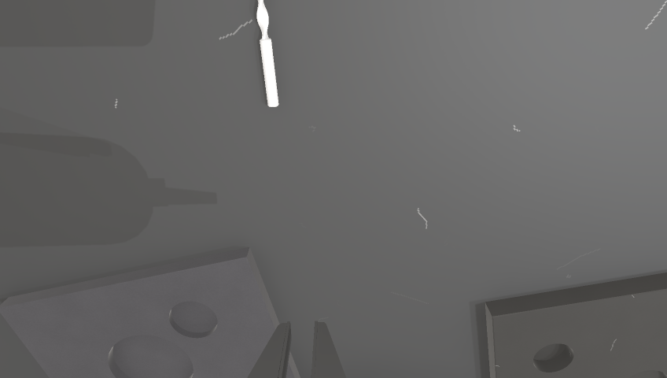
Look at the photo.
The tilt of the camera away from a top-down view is 26°.
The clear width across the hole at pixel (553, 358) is 0.023 m.
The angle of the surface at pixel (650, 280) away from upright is 0°.
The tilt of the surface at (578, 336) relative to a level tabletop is 0°.
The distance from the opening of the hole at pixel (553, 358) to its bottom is 0.009 m.
